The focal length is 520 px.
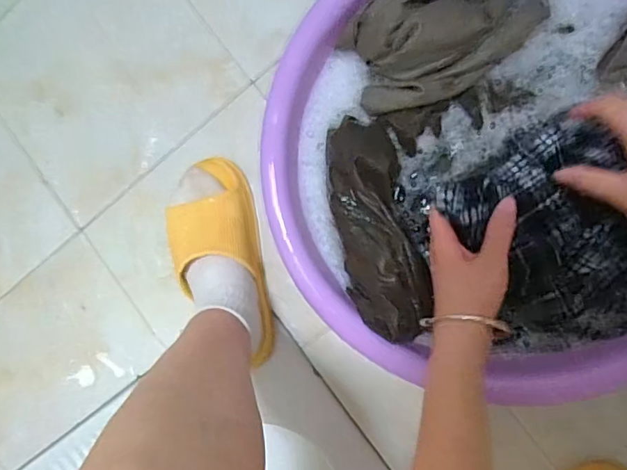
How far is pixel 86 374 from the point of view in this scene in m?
0.69

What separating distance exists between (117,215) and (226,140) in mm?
170

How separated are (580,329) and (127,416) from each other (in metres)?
0.39

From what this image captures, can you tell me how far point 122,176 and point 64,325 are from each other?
220 millimetres

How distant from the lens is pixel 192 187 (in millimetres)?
614

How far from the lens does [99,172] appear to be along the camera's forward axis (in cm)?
66.2

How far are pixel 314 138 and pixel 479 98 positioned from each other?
0.15 m

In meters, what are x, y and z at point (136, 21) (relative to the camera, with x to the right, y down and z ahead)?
(-0.227, -0.273, 0.658)

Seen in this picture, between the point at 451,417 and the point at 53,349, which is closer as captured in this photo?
the point at 451,417

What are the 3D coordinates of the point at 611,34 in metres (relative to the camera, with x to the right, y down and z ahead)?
(0.259, -0.175, 0.474)

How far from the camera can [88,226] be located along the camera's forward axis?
0.67m

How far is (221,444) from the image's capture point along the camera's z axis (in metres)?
0.30

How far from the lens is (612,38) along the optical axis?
1.557ft

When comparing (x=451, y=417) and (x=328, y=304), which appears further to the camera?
(x=328, y=304)

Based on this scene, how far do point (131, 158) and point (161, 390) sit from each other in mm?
407

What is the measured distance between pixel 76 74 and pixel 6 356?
0.40m

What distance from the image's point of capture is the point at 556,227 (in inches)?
18.29

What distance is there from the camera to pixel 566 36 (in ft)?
1.59

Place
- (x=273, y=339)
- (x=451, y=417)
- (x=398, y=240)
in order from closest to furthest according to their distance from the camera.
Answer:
(x=451, y=417) < (x=398, y=240) < (x=273, y=339)

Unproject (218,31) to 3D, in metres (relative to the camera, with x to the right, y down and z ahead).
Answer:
(-0.119, -0.254, 0.649)

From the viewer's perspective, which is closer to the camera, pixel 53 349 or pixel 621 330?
pixel 621 330

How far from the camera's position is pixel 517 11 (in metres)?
0.47

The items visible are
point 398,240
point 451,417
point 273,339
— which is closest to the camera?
point 451,417
